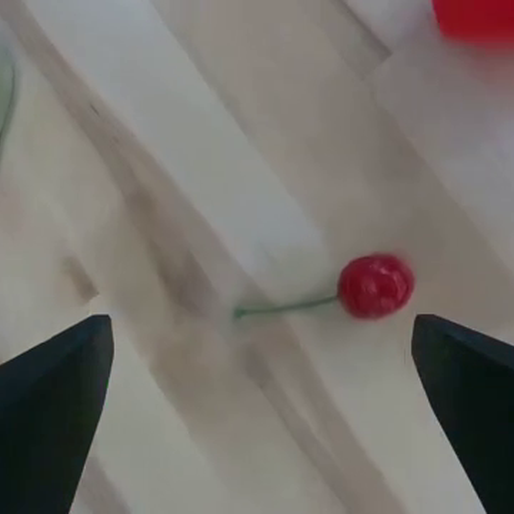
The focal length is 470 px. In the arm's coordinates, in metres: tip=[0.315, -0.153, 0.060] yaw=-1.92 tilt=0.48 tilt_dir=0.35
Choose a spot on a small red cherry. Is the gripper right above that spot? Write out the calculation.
Small red cherry: pixel (374, 286)
Where the gripper would land: (318, 305)
Offset right in the image ≈ 0.020 m
Offset up in the image ≈ 0.008 m
Image right, in the arm's axes = (cos(yaw), sin(yaw)) = (cos(-1.92), sin(-1.92)) = (-0.342, -0.940)
Image up, in the arm's axes = (-sin(yaw), cos(yaw)) = (0.940, -0.342)
Move = offset right × image right + offset up × image up = 0.020 × (-0.342, -0.940) + 0.008 × (0.940, -0.342) = (0.001, -0.022) m
New position = tip + move = (0.315, -0.153) + (0.001, -0.022) = (0.316, -0.175) m
Length of the move = √(0.001² + (-0.022)²) = 0.022 m
Lined up (within 0.02 m)? 0.022 ≥ 0.02, so no
